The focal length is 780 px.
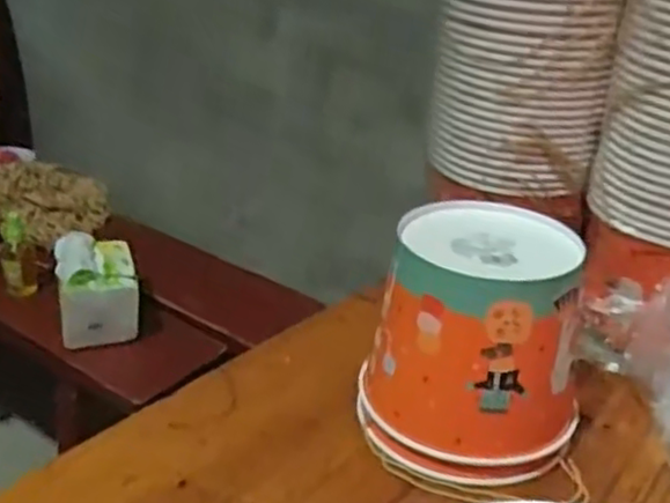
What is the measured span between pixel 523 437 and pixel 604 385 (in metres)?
0.16

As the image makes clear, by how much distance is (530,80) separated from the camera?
631mm

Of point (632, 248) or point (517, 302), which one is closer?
point (517, 302)

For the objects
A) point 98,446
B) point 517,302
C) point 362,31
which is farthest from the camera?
point 362,31

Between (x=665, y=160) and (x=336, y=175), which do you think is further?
(x=336, y=175)

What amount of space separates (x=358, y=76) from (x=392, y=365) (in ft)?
2.79

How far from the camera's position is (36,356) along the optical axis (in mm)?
1695

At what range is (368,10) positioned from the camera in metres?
1.29

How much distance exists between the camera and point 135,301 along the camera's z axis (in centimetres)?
100.5

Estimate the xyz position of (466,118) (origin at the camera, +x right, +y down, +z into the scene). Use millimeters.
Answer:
(114, -115, 671)

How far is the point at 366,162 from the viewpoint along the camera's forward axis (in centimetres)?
133.7

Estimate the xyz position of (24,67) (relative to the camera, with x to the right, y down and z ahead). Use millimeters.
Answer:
(-678, -402, 1713)

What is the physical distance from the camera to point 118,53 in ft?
4.90

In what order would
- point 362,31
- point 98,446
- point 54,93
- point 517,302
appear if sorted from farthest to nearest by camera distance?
point 54,93 → point 362,31 → point 98,446 → point 517,302

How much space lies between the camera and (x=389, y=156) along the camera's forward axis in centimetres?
134.1

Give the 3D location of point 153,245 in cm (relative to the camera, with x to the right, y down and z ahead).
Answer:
(-30.4, -1.0, 131.3)

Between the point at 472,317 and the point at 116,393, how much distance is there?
0.69 meters

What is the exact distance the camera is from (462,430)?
0.54 m

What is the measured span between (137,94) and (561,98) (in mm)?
1068

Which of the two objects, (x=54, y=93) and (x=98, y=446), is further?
(x=54, y=93)

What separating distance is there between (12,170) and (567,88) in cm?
98.3

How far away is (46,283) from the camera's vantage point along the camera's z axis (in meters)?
1.15

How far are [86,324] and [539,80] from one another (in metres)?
0.65
